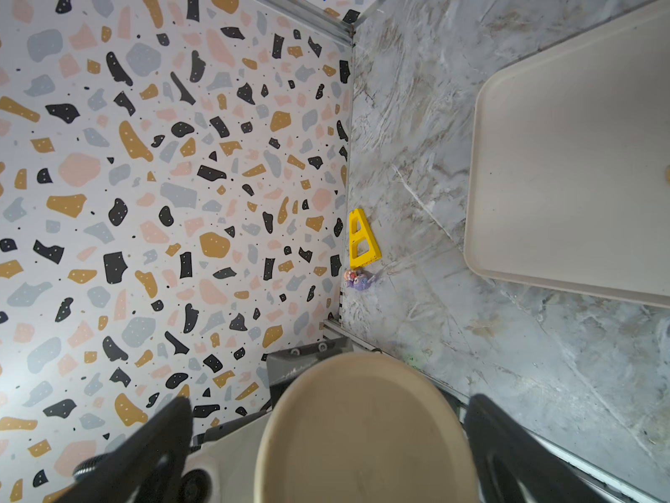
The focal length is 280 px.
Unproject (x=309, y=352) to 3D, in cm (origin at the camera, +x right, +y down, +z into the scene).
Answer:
(-1.7, 6.2, 18.6)

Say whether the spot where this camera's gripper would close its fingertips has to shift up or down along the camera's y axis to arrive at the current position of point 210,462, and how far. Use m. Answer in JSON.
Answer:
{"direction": "down", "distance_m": 0.073}

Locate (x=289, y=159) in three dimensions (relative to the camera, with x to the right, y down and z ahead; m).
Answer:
(-0.116, -0.218, 0.713)

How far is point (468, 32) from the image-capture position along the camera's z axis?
445 mm

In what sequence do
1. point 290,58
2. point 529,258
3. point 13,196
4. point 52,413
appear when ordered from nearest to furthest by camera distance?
point 529,258 < point 13,196 < point 52,413 < point 290,58

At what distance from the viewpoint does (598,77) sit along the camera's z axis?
0.312m

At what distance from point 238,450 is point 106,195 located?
547mm

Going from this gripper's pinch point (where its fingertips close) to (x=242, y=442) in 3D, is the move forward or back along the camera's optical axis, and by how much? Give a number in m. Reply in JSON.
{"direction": "forward", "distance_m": 0.105}

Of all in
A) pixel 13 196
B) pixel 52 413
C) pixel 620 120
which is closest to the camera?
pixel 620 120

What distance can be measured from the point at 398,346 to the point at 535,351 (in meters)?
0.241

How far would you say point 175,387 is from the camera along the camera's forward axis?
1.990 ft

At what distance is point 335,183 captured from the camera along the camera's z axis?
2.582 feet

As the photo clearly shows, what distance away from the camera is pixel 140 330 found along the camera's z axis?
0.567 metres

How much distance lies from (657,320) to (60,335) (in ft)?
2.769

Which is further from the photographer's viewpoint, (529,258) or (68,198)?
(68,198)

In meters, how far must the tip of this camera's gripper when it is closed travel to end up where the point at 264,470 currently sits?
0.032

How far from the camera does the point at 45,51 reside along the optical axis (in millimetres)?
468

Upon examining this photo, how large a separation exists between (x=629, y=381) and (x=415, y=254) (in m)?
0.302

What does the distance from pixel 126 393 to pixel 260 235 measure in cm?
40.5

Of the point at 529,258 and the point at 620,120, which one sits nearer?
the point at 620,120

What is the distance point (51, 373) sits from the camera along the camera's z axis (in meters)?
0.498

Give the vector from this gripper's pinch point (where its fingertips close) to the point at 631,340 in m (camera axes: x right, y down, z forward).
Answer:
(0.302, 0.034, 0.195)

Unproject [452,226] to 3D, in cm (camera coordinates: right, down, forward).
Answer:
(19.1, -3.8, 46.2)

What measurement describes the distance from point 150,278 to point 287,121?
0.459 meters

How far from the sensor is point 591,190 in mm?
315

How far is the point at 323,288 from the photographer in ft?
2.596

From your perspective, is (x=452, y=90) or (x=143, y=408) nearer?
(x=452, y=90)
